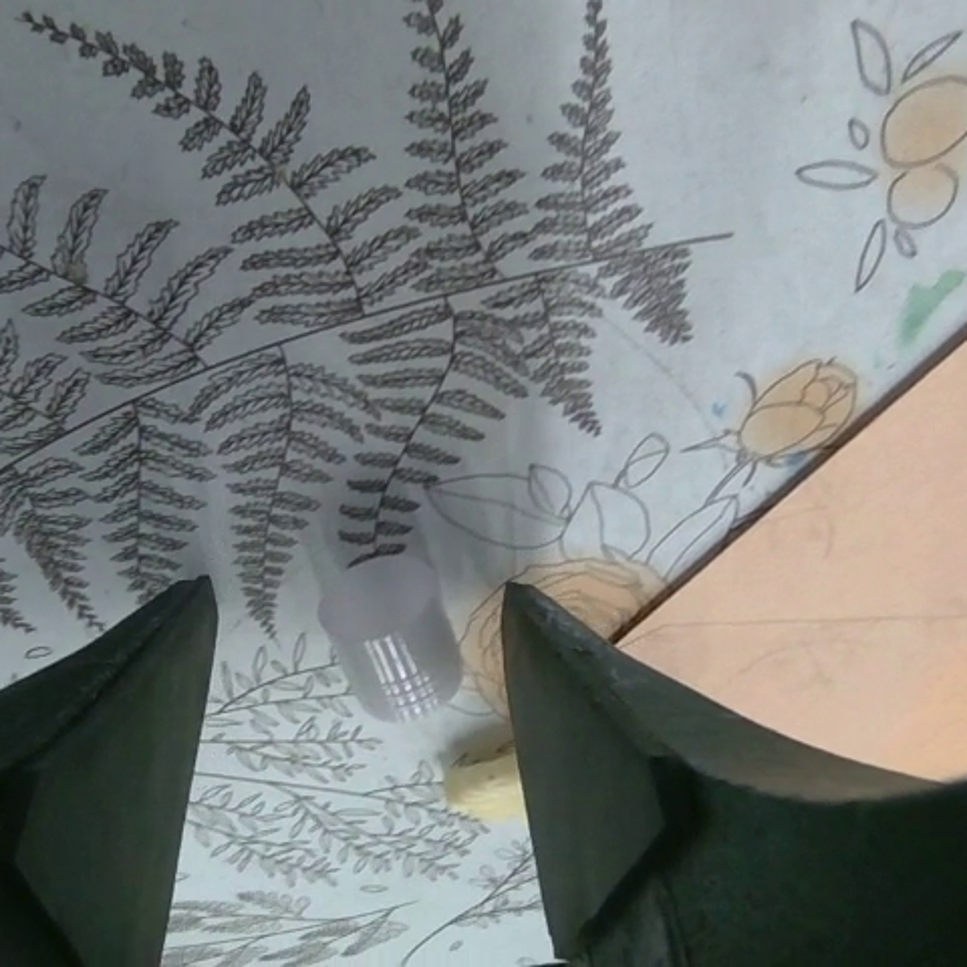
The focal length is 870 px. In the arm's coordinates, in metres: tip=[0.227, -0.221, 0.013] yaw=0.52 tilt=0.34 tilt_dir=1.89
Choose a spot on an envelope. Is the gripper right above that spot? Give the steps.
Envelope: at (949, 615)
Spot straight below the gripper: (352, 601)
Error right in the picture ≈ 0.111 m
Error up in the picture ≈ -0.009 m
Picture right, in the arm's axes = (cos(yaw), sin(yaw)) = (cos(0.52), sin(0.52)) = (0.868, 0.497)
Picture up, in the arm's axes = (-sin(yaw), cos(yaw)) = (-0.497, 0.868)
Move = error right × picture right + error up × picture up = 0.111 × (0.868, 0.497) + (-0.009) × (-0.497, 0.868) = (0.101, 0.047) m
New position = tip + move = (0.227, -0.221) + (0.101, 0.047) = (0.328, -0.174) m
Length of the move = √(0.101² + 0.047²) = 0.111 m
Lined up (within 0.02 m)? 0.111 ≥ 0.02, so no
